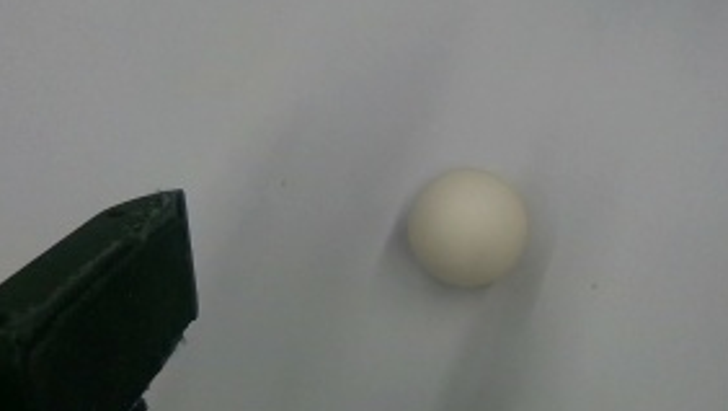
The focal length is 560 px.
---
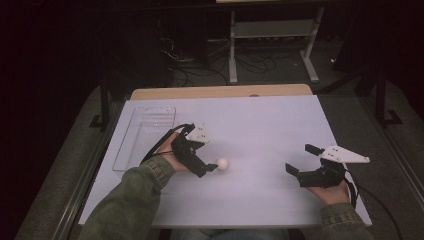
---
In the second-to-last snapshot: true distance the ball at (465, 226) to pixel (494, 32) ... 110 mm
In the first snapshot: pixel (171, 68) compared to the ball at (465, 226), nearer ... the ball at (465, 226)
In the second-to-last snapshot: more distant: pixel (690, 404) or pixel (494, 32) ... pixel (494, 32)
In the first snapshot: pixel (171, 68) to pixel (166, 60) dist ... 6 mm
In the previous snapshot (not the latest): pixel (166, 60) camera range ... 275 mm
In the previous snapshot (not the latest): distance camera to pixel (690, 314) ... 187 mm
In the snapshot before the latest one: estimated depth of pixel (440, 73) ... 242 mm
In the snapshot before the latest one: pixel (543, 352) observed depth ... 193 mm
